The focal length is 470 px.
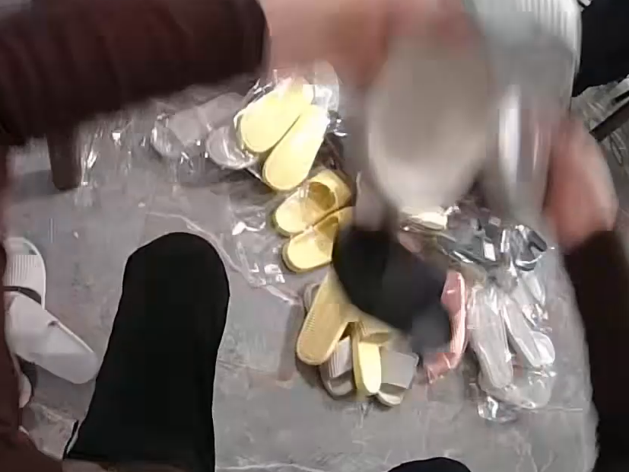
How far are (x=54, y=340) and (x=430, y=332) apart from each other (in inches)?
26.61

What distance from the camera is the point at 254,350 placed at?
104.8 cm

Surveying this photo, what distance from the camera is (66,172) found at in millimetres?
933

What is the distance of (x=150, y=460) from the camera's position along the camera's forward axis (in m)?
0.446

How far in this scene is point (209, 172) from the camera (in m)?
1.108

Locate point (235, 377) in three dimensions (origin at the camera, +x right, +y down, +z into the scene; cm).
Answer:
(-16.2, 31.5, 99.5)

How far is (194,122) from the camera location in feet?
3.583

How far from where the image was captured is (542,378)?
1.276 meters

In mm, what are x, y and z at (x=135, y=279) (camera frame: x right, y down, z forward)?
(-222, 58, 556)

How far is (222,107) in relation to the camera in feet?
3.721

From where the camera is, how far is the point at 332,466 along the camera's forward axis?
3.344 ft

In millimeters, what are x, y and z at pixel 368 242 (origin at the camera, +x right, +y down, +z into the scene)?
(53, 7, 449)

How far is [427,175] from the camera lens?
0.909 feet
